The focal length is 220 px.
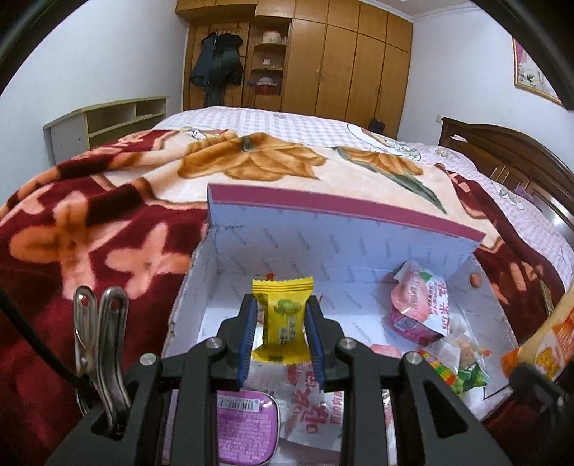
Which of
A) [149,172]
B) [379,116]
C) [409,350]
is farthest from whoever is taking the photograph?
[379,116]

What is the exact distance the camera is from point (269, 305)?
11.3 cm

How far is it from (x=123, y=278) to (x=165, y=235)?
0.222 ft

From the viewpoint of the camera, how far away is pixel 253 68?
2275 millimetres

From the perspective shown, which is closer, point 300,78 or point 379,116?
point 300,78

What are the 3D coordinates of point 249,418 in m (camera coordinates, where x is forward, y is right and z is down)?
(0.092, -0.015, 0.094)

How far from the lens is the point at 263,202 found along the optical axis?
0.15m

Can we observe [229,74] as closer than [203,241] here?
No

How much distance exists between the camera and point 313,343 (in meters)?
0.09

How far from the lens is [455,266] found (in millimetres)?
193

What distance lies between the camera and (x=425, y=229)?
16.4 cm

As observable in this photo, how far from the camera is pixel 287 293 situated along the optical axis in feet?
0.38

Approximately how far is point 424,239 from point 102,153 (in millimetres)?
447

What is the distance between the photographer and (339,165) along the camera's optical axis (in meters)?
0.48

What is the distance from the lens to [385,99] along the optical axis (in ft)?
6.97

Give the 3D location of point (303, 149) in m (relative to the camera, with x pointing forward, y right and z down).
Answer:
(0.533, 0.068, -0.249)

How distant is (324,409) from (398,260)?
15.3 centimetres

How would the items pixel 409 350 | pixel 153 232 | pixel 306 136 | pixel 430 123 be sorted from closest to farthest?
pixel 409 350 < pixel 153 232 < pixel 306 136 < pixel 430 123

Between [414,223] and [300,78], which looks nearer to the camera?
[414,223]

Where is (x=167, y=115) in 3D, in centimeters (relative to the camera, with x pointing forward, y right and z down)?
(221.5, -141.3, -166.5)

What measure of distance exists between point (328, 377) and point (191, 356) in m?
0.05

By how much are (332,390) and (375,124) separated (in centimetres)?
295.7

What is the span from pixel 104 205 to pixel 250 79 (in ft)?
10.18
